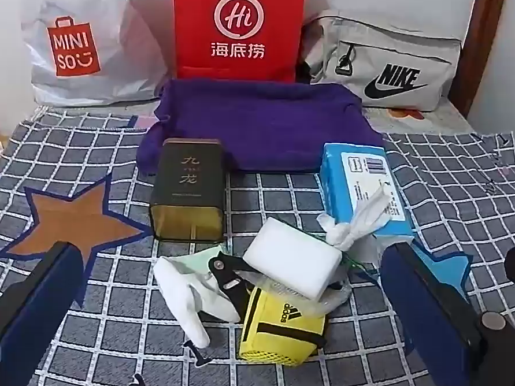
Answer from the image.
The white foam sponge block seen at (291, 257) is how far from the camera? Roughly is fine.
Answer:
About 0.31 m
Check whether the width of the white foam sponge block seen at (291, 257) is under 0.025 m. Write 1 for yes and 0 for no.
Answer:
0
what depth is the blue tissue pack seen at (352, 171) at
Roughly is fine.
Answer:
About 0.43 m
What is the depth value of the purple towel seen at (271, 126)? Roughly is fine.
Answer:
About 0.59 m
For the log: distance between the blue tissue pack seen at (352, 171) and the white foam sponge block seen at (291, 257)? Roughly is fine.
Answer:
About 0.17 m
